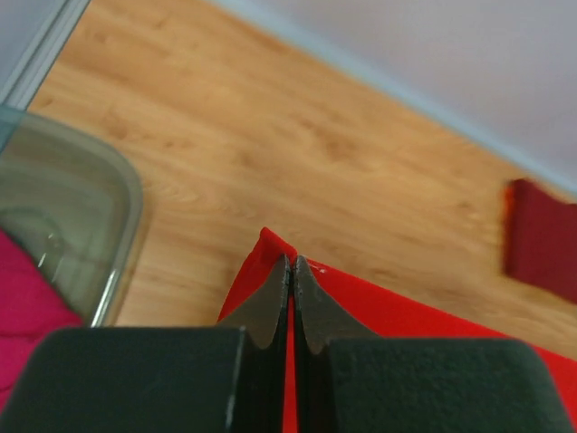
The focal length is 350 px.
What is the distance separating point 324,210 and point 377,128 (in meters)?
0.205

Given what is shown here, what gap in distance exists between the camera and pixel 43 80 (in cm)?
48.0

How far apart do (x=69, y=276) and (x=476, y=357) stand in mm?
501

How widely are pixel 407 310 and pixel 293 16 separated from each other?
597mm

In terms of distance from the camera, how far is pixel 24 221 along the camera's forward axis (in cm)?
43.2

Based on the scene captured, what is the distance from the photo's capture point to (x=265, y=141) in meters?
0.576

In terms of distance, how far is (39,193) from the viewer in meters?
0.441

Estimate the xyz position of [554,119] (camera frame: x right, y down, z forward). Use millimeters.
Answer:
(518, -189, 671)

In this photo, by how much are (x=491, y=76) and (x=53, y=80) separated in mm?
699

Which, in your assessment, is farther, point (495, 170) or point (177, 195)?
point (495, 170)

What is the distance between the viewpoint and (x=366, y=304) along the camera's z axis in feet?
0.543

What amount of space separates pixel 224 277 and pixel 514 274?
560 mm

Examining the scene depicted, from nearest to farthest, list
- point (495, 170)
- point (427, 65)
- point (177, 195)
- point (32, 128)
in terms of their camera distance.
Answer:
point (32, 128), point (177, 195), point (427, 65), point (495, 170)

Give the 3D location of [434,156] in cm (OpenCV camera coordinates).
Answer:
(29.2, -12.1, 70.2)

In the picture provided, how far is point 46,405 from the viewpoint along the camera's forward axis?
2.9 centimetres

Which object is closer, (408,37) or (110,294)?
(110,294)

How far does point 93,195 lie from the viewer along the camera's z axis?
461 millimetres

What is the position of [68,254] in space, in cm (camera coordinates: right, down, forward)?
(-27.5, 4.7, 44.2)

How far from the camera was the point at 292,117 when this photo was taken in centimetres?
60.3

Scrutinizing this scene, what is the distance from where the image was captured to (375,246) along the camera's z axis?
60.7 cm

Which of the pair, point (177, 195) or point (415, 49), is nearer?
point (177, 195)

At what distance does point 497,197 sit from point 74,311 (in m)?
0.786

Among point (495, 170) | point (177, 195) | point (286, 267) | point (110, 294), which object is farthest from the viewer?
point (495, 170)
